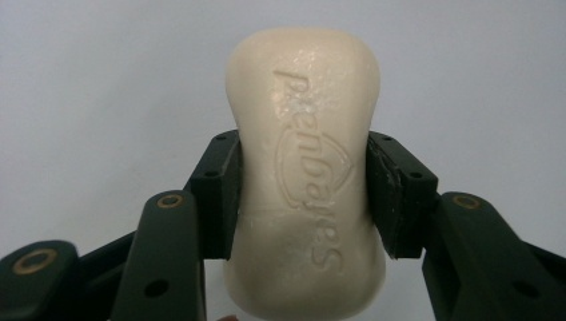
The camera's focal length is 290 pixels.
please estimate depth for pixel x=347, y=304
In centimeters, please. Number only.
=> 7.4
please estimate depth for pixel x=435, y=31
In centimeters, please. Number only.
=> 17.2
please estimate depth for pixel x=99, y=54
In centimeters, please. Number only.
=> 15.5
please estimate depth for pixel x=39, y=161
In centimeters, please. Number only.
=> 14.5
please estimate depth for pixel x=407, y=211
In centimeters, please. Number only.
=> 7.0
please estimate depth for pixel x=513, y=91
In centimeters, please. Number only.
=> 17.1
